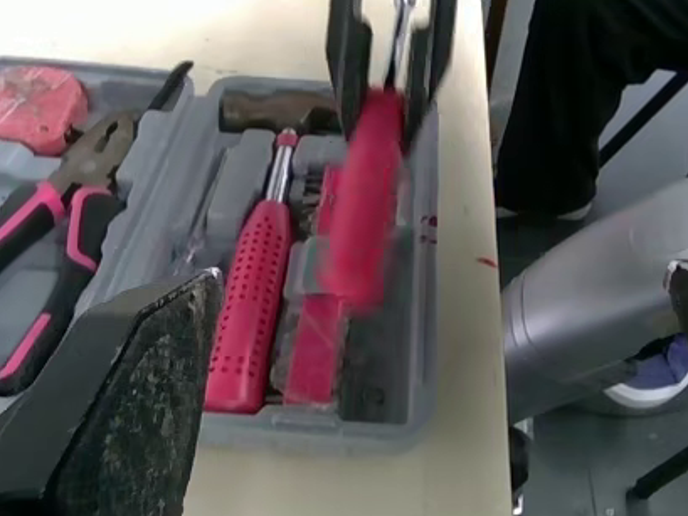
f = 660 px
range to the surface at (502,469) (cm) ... 22.3
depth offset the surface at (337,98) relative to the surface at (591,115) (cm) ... -76.3
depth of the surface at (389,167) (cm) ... 23.3
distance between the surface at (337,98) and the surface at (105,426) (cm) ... 19.2
